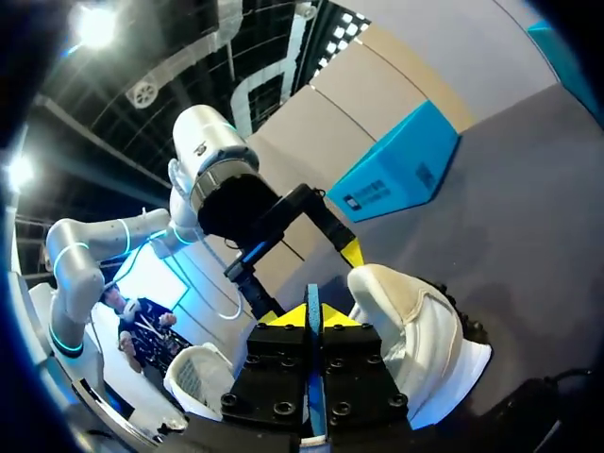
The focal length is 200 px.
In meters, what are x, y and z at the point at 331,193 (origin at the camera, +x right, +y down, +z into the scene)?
(0.053, -0.123, 0.630)

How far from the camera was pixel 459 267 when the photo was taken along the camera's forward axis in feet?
0.591

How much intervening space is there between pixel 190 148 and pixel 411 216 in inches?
15.90

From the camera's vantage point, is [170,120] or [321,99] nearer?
[321,99]

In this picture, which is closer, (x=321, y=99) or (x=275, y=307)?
(x=275, y=307)

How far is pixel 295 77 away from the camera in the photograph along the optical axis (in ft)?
15.222

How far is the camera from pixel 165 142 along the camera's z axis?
3694 mm

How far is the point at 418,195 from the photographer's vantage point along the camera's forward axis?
1.170ft

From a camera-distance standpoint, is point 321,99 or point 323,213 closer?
point 323,213

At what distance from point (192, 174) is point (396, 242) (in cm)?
34.6

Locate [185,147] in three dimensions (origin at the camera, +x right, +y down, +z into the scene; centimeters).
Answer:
(-18.1, -11.7, 21.5)

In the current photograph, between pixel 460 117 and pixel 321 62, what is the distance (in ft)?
15.240

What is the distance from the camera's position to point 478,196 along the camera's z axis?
0.220 meters

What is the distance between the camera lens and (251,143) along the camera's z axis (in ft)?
6.091

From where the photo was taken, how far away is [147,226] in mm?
450

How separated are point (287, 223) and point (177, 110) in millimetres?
5304

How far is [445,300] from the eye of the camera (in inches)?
3.62

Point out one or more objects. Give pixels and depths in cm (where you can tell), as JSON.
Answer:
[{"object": "thin blue strip", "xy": [314, 403]}, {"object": "shoe", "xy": [416, 330], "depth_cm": 7.8}]
